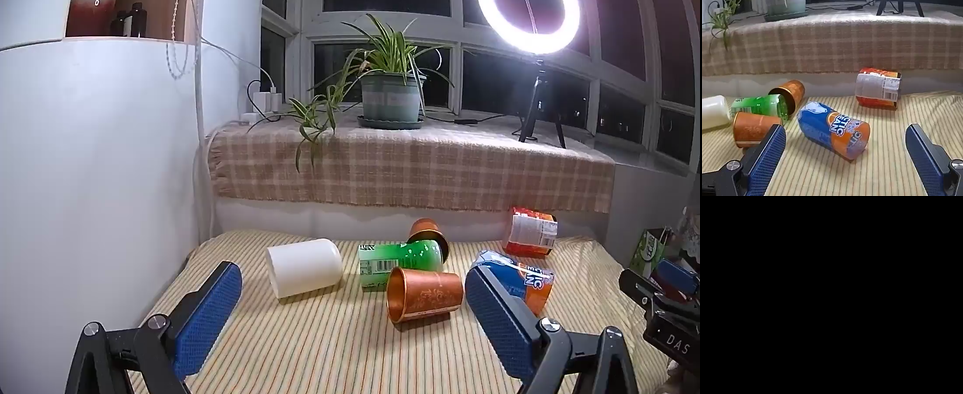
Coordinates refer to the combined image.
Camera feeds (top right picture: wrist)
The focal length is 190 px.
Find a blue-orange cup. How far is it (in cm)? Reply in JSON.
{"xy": [834, 130], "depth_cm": 28.1}
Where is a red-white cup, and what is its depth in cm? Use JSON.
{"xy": [879, 88], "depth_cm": 39.3}
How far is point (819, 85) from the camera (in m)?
0.493
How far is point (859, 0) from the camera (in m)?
1.132
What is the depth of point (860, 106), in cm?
43.4
